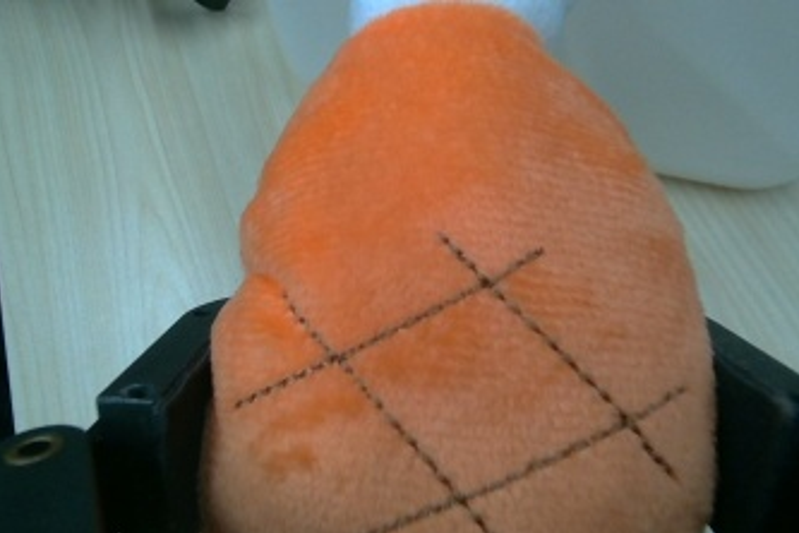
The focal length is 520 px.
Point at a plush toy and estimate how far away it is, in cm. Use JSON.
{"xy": [457, 325], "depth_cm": 5.6}
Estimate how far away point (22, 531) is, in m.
0.050
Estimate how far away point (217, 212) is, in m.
0.238
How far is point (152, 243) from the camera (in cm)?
23.3
